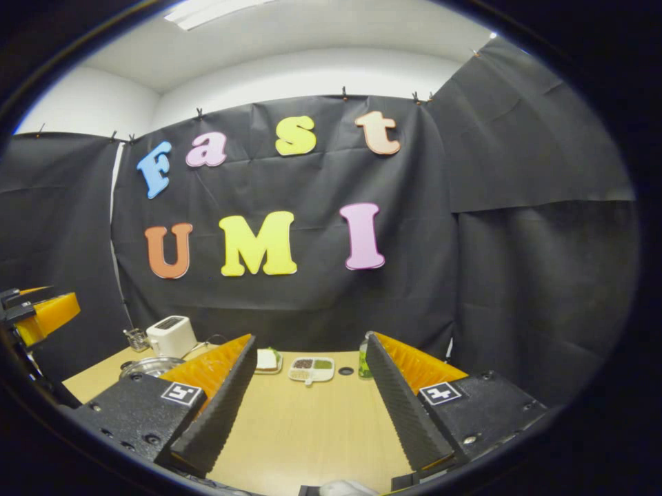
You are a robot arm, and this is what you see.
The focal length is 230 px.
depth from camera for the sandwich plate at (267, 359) 710 mm
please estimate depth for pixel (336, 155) 970 mm
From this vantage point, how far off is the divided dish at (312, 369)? 686 mm
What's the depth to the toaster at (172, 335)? 658 mm
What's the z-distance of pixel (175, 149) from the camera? 948 mm
